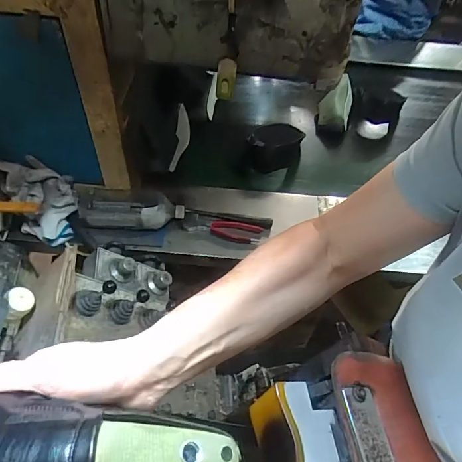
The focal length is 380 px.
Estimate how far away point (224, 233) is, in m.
0.89
